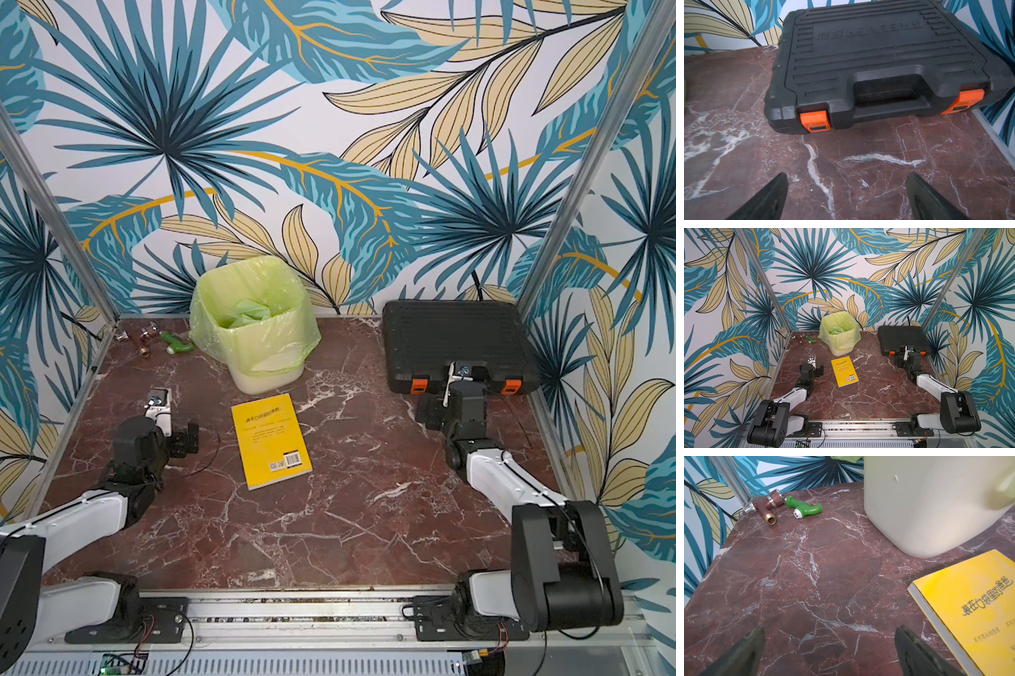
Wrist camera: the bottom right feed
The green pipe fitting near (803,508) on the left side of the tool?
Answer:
yes
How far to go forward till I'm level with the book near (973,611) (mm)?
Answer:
52 millimetres
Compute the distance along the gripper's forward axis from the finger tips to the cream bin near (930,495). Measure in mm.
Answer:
100 millimetres
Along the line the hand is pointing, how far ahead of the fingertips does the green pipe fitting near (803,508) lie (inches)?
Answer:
10.7 inches
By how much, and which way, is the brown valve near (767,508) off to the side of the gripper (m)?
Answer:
left by 0.161 metres
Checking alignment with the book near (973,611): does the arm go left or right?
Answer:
right
